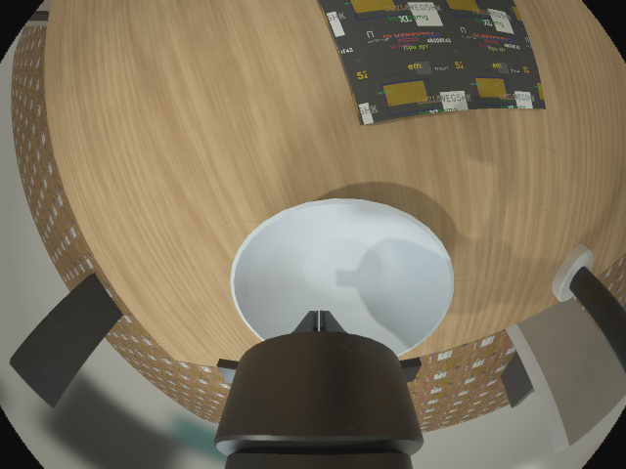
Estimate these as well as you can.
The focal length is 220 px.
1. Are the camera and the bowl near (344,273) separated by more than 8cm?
yes
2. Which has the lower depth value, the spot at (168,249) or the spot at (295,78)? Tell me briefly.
Looks like the spot at (295,78).
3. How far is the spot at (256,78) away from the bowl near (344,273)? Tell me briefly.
Looks like 18.1cm.
